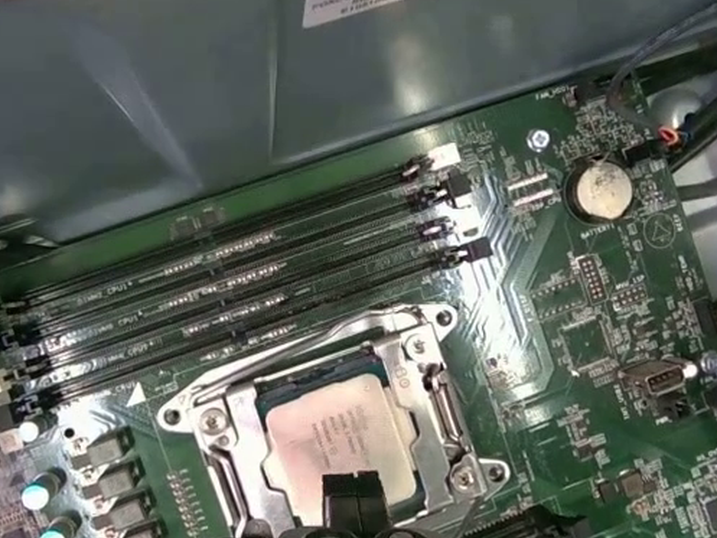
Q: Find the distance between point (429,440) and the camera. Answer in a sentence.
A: Point (429,440) sits about 18.6 cm away.
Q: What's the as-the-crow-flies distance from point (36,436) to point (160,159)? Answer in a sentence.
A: That's roughly 9.7 cm.
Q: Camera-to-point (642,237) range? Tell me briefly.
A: Around 20.8 cm.
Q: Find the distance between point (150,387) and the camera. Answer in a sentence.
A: It's roughly 17.8 cm from the lens.
